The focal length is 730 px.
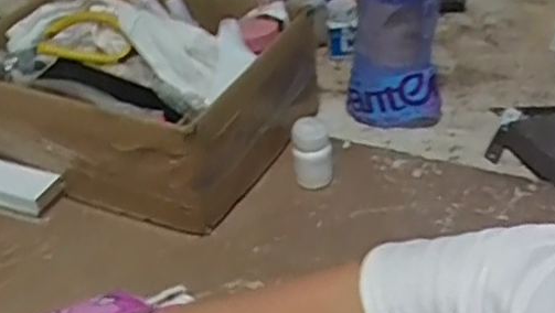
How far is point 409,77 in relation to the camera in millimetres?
782

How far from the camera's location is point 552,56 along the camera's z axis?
0.860 meters

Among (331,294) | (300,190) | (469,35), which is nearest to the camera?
(331,294)

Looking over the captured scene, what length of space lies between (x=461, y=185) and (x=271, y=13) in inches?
10.87

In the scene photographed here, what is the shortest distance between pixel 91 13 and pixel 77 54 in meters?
0.046

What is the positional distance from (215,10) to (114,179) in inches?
9.94

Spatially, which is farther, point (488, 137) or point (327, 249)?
point (488, 137)

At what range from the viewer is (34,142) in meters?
0.722

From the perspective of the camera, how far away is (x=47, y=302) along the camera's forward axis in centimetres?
63.8

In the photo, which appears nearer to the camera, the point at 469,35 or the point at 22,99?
the point at 22,99

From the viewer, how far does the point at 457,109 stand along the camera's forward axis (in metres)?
0.833

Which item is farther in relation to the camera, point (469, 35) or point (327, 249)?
point (469, 35)

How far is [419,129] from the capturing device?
79.2 centimetres

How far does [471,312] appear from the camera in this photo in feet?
1.048

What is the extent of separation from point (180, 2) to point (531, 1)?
48.5cm

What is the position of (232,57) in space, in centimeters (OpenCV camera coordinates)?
(-4.6, -10.0, 73.3)

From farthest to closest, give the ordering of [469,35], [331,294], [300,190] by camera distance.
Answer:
[469,35] > [300,190] > [331,294]

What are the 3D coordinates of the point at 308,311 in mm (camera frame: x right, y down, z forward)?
(17, 85, 399)

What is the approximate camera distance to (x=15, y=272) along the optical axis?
67.7 cm

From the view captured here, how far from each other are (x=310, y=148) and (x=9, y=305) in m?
0.313

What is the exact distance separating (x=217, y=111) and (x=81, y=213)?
0.203 metres

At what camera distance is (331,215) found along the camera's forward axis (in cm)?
69.5

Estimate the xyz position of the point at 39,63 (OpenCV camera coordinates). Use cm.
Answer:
(-25.5, -10.0, 77.6)
